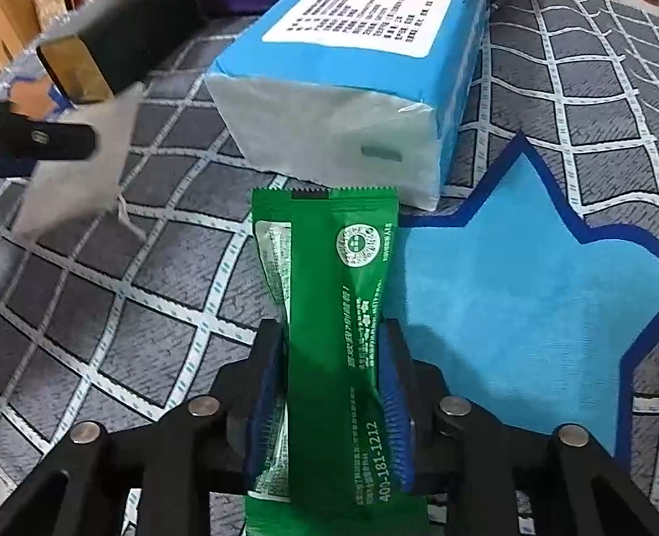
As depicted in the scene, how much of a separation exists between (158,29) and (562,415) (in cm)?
32.7

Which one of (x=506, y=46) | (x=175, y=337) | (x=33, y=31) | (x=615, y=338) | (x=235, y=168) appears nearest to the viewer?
(x=615, y=338)

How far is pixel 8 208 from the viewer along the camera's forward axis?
197 mm

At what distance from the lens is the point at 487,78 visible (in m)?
0.182

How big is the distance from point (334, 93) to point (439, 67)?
0.035 m

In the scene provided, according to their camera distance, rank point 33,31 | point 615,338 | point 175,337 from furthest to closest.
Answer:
point 33,31 → point 175,337 → point 615,338

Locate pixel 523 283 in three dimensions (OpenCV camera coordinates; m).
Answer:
(0.066, 0.006, 0.124)

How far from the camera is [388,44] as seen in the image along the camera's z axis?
118 millimetres

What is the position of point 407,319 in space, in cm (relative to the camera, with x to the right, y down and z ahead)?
(2.5, 1.7, 12.7)

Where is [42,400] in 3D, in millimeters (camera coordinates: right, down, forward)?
(-123, 61, 131)

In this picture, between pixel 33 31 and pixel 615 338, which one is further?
pixel 33 31

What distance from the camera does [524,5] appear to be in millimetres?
227

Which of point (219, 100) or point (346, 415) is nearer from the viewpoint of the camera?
point (346, 415)

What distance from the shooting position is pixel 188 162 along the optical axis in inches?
7.25

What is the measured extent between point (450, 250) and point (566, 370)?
0.193ft

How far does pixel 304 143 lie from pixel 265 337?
76mm

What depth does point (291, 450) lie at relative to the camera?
100mm

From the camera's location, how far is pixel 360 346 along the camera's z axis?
0.117 metres

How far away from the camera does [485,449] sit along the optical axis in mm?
66

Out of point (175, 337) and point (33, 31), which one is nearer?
point (175, 337)

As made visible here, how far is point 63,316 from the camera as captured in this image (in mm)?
151

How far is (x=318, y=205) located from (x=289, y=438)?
77 mm

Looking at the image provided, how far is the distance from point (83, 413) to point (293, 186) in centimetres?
13.0
